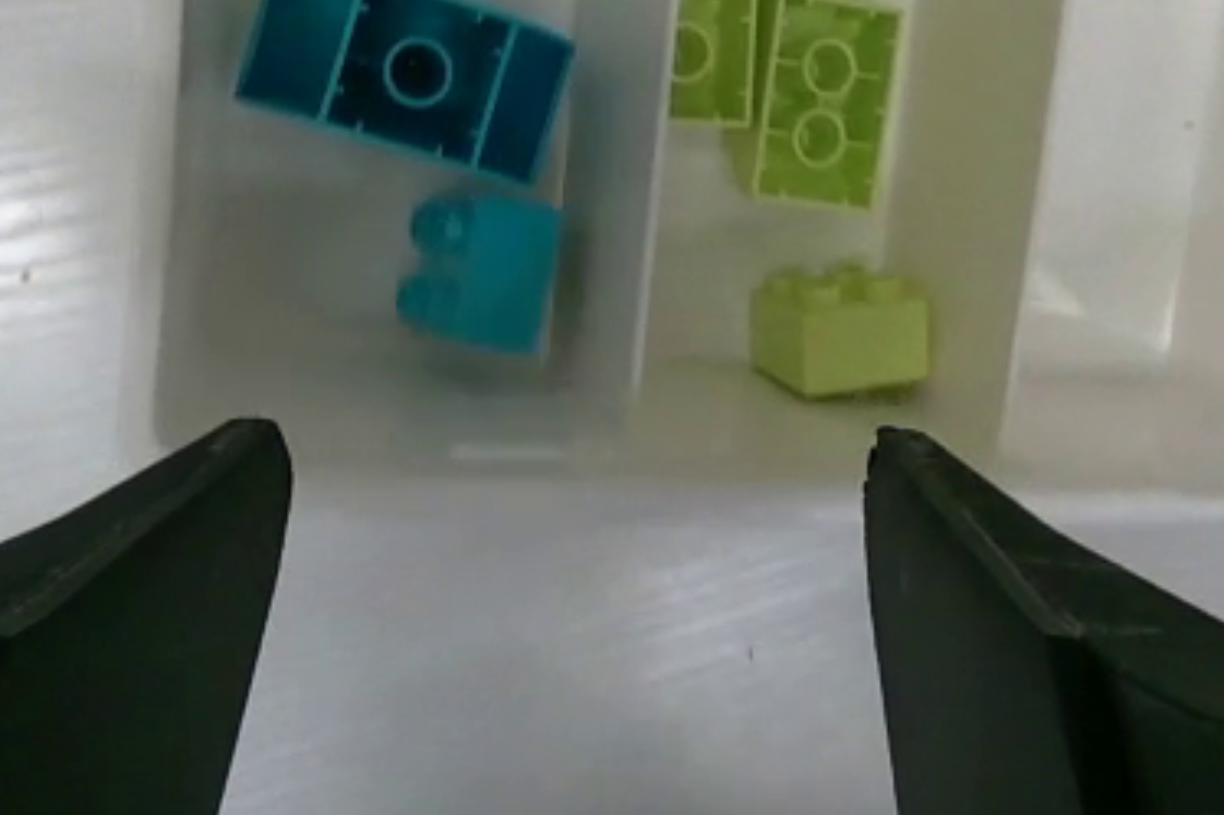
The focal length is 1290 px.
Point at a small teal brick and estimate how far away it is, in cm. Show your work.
Position in the image: (479, 286)
Endpoints: (464, 341), (493, 193)
Apparent size = sqrt((493 - 464)^2 + (341 - 193)^2) = 151 px
True size: about 3.1 cm
Depth = focal length * true size / apparent size = 1290 * 3.1 / 151 = 26.5 cm
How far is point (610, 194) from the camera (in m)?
0.260
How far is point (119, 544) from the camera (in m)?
0.104
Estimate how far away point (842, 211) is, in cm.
32.2
